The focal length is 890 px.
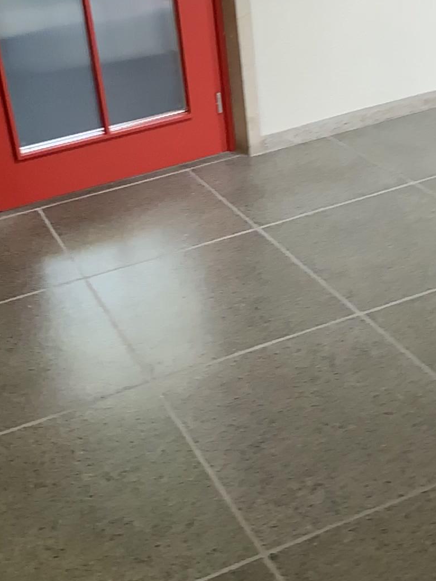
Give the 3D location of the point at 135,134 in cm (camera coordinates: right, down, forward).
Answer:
(-35, -67, 376)

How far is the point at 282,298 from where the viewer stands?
2.89m

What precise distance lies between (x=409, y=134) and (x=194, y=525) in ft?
7.95

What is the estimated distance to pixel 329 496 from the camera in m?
2.11

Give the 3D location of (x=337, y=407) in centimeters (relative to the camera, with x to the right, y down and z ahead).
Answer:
(31, 30, 239)

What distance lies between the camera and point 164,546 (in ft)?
6.65

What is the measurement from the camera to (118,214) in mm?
3525

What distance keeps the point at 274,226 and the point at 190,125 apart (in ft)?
2.58

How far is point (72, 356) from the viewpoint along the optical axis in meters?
2.69

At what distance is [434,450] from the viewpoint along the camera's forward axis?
222 centimetres

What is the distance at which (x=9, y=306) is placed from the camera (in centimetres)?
297

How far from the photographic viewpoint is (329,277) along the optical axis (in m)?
2.97

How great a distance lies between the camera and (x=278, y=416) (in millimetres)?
2379

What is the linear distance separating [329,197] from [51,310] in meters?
1.20

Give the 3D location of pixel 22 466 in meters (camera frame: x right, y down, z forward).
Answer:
(-0.49, 0.44, 2.29)
